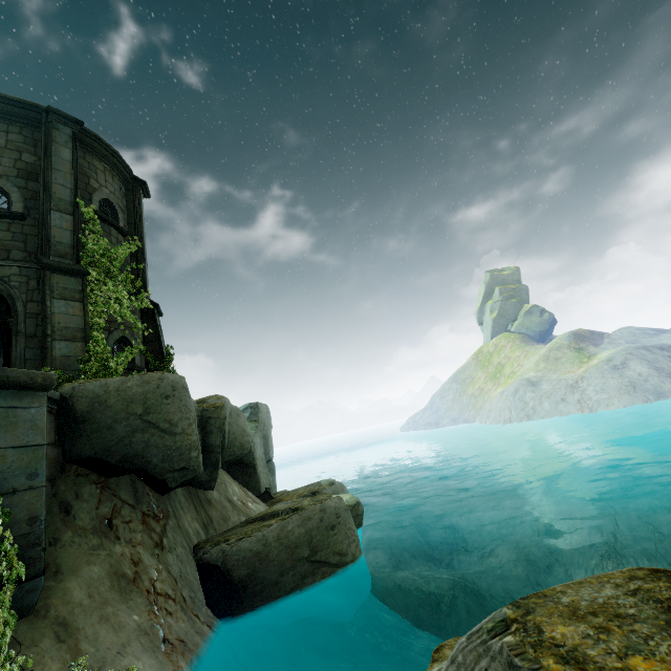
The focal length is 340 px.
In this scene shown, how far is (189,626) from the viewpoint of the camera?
6.11 m

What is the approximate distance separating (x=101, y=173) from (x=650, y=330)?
4868 cm

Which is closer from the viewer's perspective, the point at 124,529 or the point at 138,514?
the point at 124,529

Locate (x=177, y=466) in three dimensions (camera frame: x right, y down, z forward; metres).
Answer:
(-3.58, 2.96, 7.60)

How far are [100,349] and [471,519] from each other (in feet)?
91.3

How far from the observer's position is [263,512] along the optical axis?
29.6 feet

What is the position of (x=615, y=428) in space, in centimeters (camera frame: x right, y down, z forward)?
(2017, 667, 2412)

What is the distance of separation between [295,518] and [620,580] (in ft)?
23.2

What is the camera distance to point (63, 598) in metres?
5.21

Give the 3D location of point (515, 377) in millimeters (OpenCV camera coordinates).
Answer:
(22459, 5304, 41906)

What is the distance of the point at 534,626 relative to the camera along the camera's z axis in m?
1.52

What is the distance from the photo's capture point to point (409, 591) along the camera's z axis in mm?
16797

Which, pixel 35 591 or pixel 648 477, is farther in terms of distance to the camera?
pixel 648 477

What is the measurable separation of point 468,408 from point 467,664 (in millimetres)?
52679

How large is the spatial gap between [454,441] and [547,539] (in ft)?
86.3

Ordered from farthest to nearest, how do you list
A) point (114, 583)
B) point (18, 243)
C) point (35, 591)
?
point (18, 243) > point (114, 583) > point (35, 591)

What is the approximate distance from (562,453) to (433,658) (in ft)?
91.0

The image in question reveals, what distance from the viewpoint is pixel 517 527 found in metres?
22.4

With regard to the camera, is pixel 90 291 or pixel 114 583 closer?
pixel 114 583

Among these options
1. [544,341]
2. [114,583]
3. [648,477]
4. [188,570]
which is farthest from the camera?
[544,341]

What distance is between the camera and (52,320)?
28.1 feet

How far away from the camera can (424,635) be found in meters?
9.51

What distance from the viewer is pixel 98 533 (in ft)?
21.1
